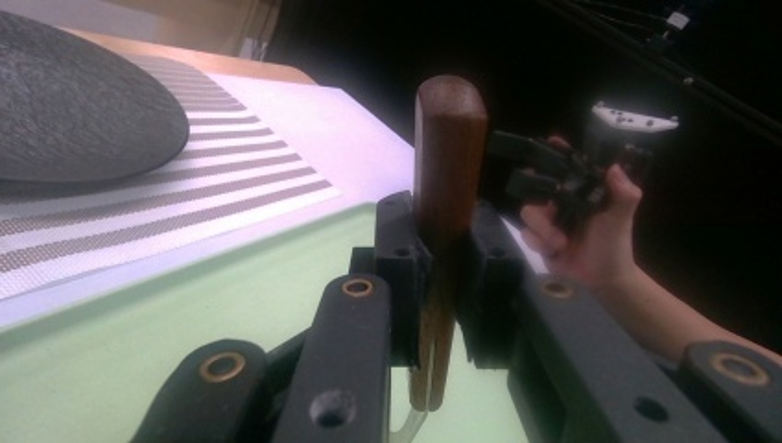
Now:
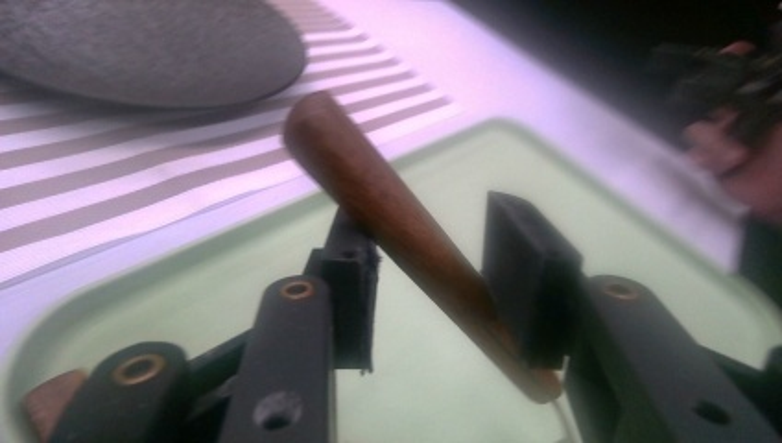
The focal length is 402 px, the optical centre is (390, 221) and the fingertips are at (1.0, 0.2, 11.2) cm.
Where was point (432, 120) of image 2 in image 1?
[312, 201]
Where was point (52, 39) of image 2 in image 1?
out of view
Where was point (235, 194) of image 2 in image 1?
[92, 268]
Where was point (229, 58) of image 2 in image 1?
[106, 129]
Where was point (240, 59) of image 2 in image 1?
[118, 132]
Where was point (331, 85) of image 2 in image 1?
[212, 163]
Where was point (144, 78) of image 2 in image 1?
out of view
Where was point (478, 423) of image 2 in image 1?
out of view
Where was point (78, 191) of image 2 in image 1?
out of view
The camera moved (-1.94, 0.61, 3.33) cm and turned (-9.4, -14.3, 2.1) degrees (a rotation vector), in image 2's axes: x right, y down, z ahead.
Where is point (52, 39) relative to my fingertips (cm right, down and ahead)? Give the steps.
In image 1: out of view, so can't triangulate
Depth by eye ≈ 22.5 cm
Right of the camera ≈ -19.1 cm
Down from the camera ≈ -10.3 cm
Offset = (right, down, depth) - fingertips = (-19.1, -10.3, 22.5) - (1.0, 0.2, 11.2) = (-20.1, -10.5, 11.3) cm
Between the fingers? no
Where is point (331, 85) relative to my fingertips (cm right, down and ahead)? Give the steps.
In image 1: (212, 163)
Lens distortion: small
Without the rotation = (212, 163) rotated by (9.4, 14.3, -2.1) degrees = (315, 105)
Shift in y = 105 - 85 = 20 px
Pixels from centre = 105 - 221 = -116 px
Depth = (focal length * move down - pixels from centre * move ahead) / shift = (402 * 0.61 - (-116) * 3.33) / 20 = (245.22 - (-386.28)) / 20 = 631.5 / 20 = 31.6 cm
Right of the camera = (x - centre x) * depth / focal length = (331 - 390) * 31.6 / 402 = -4.6 cm
Down from the camera = (y - centre y) * depth / focal length = (85 - 221) * 31.6 / 402 = -10.7 cm
Offset = (right, down, depth) - fingertips = (-4.6, -10.7, 31.6) - (1.0, 0.2, 11.2) = (-5.6, -10.9, 20.4) cm
Between the fingers? no
